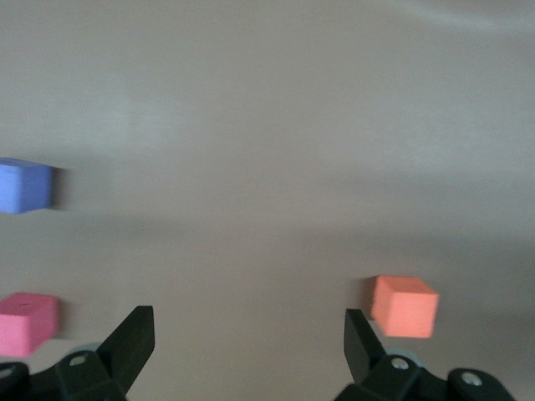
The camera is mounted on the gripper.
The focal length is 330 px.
1. To get the orange block at (405, 302) sliding toward the pinkish-red cube at (28, 315), which side of it do I hit, right or left, camera view?
Right
2. For a grab at the centre of this view, which way would the grab be too far relative to the pinkish-red cube at (28, 315), left or right?
Right
3. Reading the picture like a line of English text, which of the purple-blue cube at (25, 180) or the orange block at (405, 302) would you reach last?
The orange block
4. If a horizontal line sweeps up the photo from its bottom edge, which would it touch first, the purple-blue cube at (25, 180) or the orange block at (405, 302)?
The orange block
5. Which of the orange block at (405, 302) or the purple-blue cube at (25, 180) sits with a smaller gap to the image's lower border?
The orange block
6. Rotating the image by a full turn, which half holds the purple-blue cube at (25, 180), right or left?
Left
